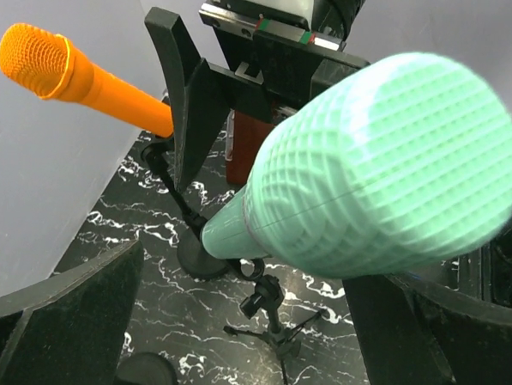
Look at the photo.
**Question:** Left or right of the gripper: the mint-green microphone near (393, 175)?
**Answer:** right

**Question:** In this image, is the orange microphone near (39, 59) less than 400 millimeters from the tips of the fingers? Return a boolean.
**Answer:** true

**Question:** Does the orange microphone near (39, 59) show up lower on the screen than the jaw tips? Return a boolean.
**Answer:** false

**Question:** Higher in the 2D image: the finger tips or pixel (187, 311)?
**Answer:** the finger tips

